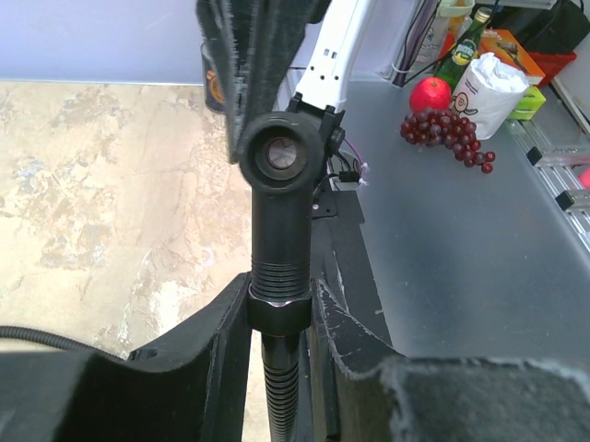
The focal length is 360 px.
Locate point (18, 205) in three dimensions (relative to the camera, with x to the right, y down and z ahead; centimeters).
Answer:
(-40.2, -2.6, 50.7)

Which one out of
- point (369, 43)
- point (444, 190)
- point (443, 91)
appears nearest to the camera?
point (444, 190)

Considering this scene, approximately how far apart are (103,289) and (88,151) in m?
0.25

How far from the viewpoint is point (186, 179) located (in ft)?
1.89

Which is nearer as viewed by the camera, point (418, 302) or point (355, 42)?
point (355, 42)

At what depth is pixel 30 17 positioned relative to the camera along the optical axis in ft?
2.02

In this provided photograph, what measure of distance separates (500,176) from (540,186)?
0.266 feet

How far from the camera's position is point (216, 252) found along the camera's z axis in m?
0.51

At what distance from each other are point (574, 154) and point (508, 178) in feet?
0.54

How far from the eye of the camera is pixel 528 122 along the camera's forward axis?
2.576ft

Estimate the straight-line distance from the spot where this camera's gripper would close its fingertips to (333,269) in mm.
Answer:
374

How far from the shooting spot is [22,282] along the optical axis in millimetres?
448

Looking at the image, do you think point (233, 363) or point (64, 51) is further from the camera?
point (64, 51)

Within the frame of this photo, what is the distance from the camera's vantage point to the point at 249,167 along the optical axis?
10.8 centimetres

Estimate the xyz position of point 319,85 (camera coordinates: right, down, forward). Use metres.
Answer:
(0.024, -0.179, 0.462)

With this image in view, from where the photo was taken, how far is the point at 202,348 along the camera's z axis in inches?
2.96

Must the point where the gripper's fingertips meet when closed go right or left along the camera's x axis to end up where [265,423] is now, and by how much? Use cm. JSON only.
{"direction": "left", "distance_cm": 3.1}

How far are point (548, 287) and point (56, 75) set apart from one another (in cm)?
96.4

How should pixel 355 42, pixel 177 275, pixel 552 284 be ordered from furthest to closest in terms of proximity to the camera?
1. pixel 552 284
2. pixel 177 275
3. pixel 355 42

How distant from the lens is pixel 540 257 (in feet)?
1.91

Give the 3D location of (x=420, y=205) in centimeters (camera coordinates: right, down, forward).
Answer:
(20.3, -3.1, 60.7)

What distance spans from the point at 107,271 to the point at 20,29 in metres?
0.49

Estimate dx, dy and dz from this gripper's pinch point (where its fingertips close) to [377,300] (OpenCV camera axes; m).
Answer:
(0.114, 0.082, 0.349)

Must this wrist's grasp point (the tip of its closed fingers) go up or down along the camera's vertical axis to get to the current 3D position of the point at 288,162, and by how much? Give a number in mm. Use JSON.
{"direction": "up", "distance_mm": 43}

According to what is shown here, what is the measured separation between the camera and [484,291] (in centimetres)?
53.1

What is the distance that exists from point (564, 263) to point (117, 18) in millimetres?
876

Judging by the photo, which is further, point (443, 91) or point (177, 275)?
point (443, 91)
